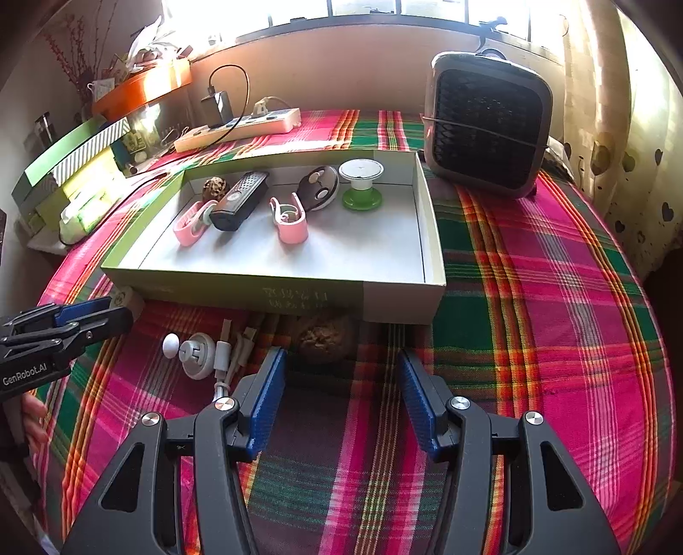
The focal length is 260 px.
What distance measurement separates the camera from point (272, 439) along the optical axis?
107 mm

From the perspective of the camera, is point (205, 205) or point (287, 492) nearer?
point (287, 492)

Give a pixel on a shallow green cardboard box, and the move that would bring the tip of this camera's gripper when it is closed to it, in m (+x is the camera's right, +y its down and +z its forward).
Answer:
(273, 295), offset (-0.035, -0.032, 0.002)

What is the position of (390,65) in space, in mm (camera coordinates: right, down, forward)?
(103, -448, 384)

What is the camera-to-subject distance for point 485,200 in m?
0.209

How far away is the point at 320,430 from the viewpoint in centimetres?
10.9

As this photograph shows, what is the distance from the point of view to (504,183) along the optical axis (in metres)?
0.192

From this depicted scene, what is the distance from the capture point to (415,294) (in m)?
0.117

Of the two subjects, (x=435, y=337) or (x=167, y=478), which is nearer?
(x=167, y=478)

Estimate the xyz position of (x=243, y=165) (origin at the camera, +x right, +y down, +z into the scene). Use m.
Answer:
(-0.094, -0.119, 0.225)

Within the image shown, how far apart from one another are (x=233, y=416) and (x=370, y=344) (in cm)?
8.1

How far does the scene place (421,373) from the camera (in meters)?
0.093

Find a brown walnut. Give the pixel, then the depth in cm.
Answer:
(322, 337), 11.4 cm

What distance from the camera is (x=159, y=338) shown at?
14.5 cm

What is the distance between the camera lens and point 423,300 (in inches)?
4.73

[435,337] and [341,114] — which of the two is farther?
[341,114]

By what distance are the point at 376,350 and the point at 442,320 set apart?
42 mm

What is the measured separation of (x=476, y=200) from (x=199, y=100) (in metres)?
0.686
